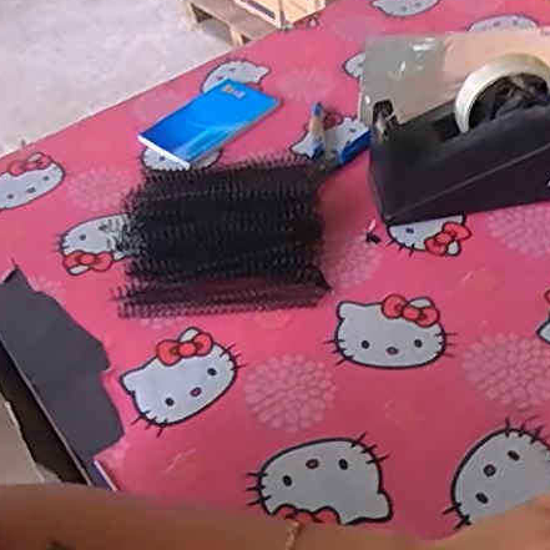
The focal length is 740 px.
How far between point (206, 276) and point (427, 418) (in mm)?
213

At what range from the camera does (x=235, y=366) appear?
22.32 inches

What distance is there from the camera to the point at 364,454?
0.502 m

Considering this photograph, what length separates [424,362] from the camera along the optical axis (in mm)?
549

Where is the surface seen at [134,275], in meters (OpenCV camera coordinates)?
(-0.116, 0.000, 0.621)

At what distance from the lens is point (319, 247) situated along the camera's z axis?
2.016 feet

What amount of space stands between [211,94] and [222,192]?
0.240 metres

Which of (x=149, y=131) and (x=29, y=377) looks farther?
(x=149, y=131)

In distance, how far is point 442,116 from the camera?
2.099 feet

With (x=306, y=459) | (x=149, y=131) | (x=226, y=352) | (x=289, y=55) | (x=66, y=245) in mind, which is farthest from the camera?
(x=289, y=55)

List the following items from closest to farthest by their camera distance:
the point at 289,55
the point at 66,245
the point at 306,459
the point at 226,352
the point at 306,459 < the point at 226,352 < the point at 66,245 < the point at 289,55

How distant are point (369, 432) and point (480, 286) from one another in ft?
0.539

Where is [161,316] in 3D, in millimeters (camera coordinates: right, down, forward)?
(-91, 33, 606)

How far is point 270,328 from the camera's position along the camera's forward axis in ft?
1.913

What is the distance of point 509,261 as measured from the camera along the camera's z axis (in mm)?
608

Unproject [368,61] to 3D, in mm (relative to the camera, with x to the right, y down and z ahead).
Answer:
(110, -249, 857)

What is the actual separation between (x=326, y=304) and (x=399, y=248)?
9.1 centimetres

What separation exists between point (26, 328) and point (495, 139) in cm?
41.8

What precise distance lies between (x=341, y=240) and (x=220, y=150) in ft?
0.619

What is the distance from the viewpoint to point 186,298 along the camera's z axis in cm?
60.8

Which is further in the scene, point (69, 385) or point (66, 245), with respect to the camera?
point (66, 245)

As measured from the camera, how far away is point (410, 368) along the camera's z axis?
546 millimetres

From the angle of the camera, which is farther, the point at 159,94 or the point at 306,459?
the point at 159,94
